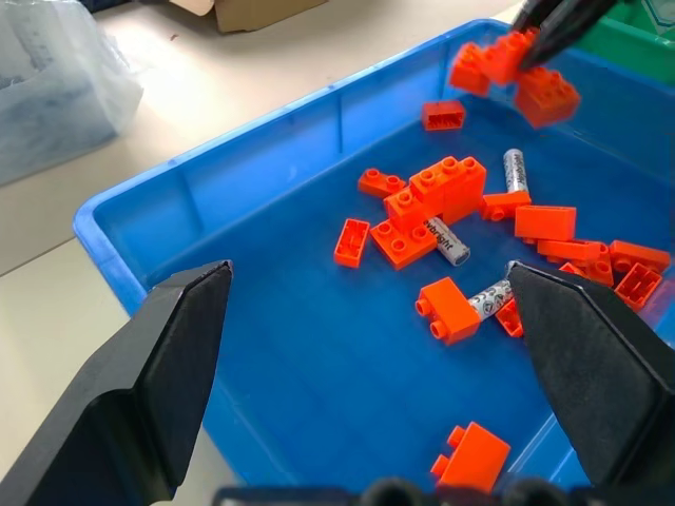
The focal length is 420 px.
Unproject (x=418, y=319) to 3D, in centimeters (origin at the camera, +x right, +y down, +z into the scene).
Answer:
(4.3, 3.5, 22.4)

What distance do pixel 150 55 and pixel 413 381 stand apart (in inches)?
15.92

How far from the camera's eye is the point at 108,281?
17.4cm

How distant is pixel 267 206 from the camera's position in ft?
0.899

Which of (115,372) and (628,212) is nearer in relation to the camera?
(115,372)

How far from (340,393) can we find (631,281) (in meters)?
0.167

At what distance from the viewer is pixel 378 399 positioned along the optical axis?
19.8cm

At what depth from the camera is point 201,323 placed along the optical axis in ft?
0.267

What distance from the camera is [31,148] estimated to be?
11.22 inches

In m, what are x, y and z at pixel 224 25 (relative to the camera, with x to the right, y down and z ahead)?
(-0.117, -0.237, 0.427)

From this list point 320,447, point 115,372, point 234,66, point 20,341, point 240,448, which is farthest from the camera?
point 234,66

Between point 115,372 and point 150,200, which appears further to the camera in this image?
point 150,200

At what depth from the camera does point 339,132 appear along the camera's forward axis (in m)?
0.285

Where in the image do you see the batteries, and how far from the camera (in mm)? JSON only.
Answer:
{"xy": [514, 169], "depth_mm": 281}

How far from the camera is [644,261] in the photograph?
22.9 cm

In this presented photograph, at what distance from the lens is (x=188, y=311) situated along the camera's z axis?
0.074 metres

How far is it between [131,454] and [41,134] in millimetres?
304
